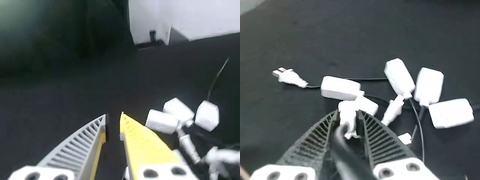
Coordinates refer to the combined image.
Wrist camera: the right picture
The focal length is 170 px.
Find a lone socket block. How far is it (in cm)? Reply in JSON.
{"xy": [339, 88], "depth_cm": 22.2}
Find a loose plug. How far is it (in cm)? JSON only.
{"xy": [286, 75], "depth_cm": 25.1}
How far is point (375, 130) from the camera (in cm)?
10.5
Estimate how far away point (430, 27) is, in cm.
31.0
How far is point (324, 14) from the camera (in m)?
0.338
